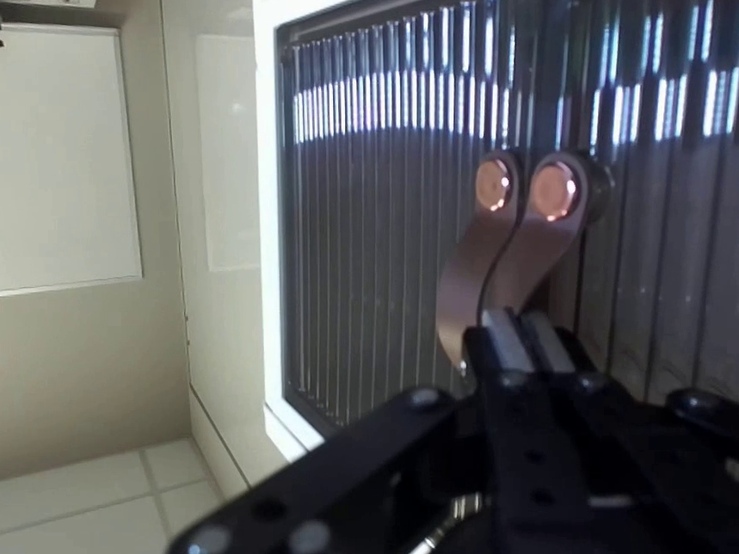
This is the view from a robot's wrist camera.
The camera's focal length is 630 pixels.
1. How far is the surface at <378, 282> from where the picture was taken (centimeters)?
26 cm
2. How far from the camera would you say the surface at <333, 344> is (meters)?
0.31 m
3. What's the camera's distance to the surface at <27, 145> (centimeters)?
237 cm
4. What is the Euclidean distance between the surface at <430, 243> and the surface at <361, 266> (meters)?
0.05 m
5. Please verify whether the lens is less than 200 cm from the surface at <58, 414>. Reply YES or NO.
NO
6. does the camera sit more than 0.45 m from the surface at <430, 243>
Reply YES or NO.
NO
